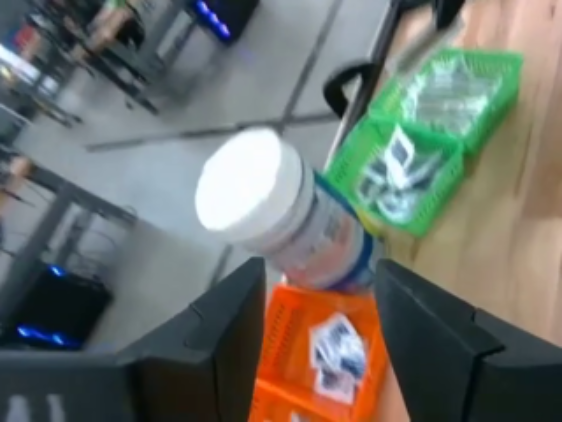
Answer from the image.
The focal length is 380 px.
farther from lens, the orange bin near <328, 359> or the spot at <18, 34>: spot at <18, 34>
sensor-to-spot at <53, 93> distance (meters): 4.99
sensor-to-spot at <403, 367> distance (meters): 0.09
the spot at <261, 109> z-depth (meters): 2.57
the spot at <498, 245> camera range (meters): 0.37
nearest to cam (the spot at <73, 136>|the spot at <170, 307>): spot at <170, 307>
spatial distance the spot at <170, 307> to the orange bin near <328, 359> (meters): 1.90
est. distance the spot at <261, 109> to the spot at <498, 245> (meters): 2.34
